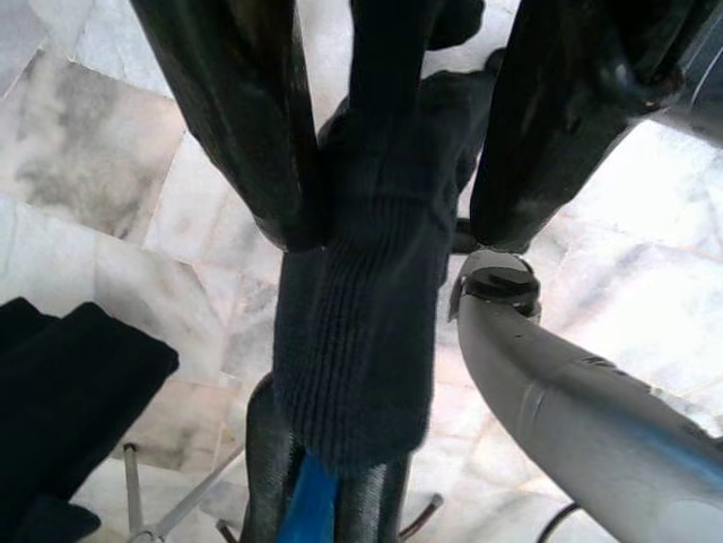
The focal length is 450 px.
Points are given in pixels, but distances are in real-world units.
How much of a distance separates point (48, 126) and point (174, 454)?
797mm

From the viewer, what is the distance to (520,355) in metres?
0.339

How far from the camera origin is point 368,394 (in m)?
0.071

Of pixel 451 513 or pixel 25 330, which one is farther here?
pixel 451 513

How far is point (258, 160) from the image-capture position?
7.0cm

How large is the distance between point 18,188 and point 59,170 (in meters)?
0.102

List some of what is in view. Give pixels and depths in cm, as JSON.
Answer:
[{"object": "knit", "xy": [362, 295], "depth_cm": 7.8}]

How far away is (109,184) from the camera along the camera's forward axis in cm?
86.1

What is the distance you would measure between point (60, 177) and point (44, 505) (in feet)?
1.928

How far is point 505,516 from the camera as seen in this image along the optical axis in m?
1.139

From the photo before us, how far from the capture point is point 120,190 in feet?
2.834

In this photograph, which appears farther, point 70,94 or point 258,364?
point 258,364

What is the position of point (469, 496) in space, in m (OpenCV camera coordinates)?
(0.263, 0.534, 1.106)

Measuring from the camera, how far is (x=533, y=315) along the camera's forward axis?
0.458 metres

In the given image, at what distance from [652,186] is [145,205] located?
917mm

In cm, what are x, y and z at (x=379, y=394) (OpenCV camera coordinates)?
(0.3, 1.8, 7.2)

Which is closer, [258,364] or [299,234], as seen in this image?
[299,234]

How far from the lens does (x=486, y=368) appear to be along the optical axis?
365mm
